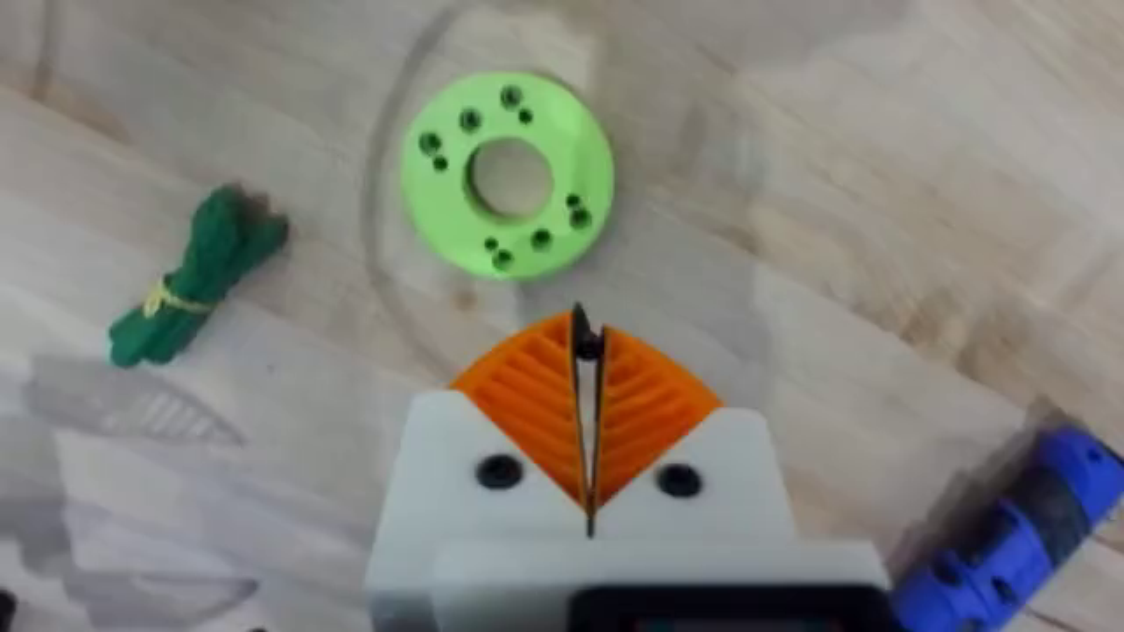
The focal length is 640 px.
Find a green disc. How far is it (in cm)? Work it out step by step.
Location: (501, 106)
Edges: (403, 176), (613, 176)
Apparent span = 613 − 403 = 210 px
Physical span ≈ 8.7 cm
Distance = focal length × physical span / apparent span = 640 × 8.7 / 210 = 26.5 cm
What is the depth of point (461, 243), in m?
0.275
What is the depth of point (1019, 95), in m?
0.278
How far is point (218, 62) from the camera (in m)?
0.266
